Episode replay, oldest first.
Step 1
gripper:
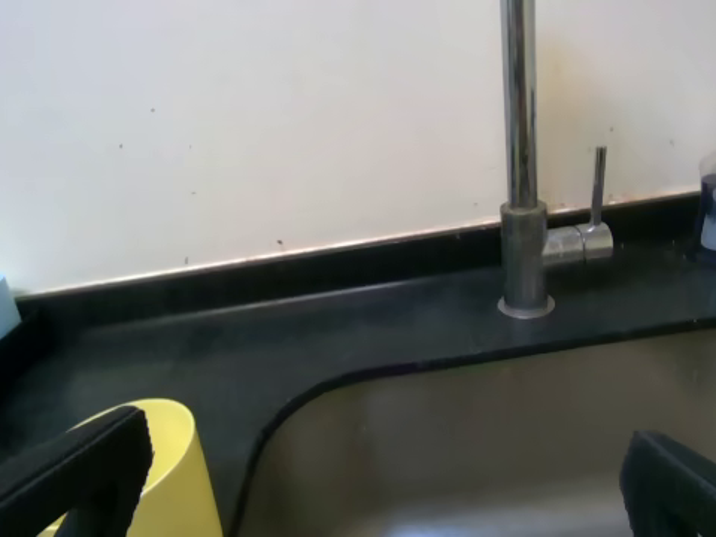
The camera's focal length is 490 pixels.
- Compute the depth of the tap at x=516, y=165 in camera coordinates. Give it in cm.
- I'd estimate 37.6 cm.
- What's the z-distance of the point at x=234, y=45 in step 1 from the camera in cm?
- 44.0 cm from the camera.
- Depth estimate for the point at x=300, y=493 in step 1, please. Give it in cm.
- Its depth is about 36.8 cm.
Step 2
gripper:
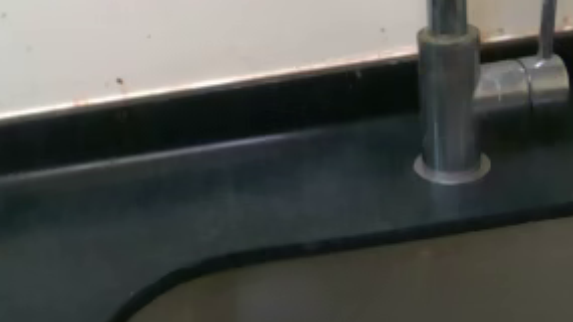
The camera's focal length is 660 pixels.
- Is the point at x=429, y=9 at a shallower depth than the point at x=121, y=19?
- yep
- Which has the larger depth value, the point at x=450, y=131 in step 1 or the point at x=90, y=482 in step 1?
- The point at x=450, y=131 in step 1, I'd say.
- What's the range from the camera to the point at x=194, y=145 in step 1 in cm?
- 47.3 cm or so.
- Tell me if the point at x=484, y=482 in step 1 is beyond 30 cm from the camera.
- yep
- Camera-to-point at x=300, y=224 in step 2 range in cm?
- I'd say 41.3 cm.
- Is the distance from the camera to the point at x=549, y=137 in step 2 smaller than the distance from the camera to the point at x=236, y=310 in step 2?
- nope
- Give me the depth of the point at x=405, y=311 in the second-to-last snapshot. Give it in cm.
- Approximately 46.4 cm.
